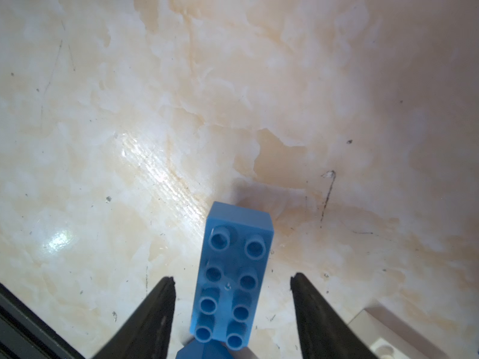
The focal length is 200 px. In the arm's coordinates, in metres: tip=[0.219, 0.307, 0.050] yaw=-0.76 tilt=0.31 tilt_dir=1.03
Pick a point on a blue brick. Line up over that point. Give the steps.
Blue brick: pixel (239, 231)
Going straight down, the gripper lands at: (235, 287)
Gap right in the picture ≈ 0.001 m
Gap up in the picture ≈ 0.028 m
Picture right, in the arm's axes = (cos(yaw), sin(yaw)) = (cos(-0.76), sin(-0.76)) = (0.725, -0.689)
Picture up, in the arm's axes = (-sin(yaw), cos(yaw)) = (0.689, 0.725)
Move = gap right × picture right + gap up × picture up = 0.001 × (0.725, -0.689) + 0.028 × (0.689, 0.725) = (0.020, 0.020) m
Goal = tip + move = (0.219, 0.307) + (0.020, 0.020) = (0.239, 0.327) m
Length of the move = √(0.020² + 0.020²) = 0.028 m
Lined up already (within 0.02 m)? 0.028 ≥ 0.02, so no
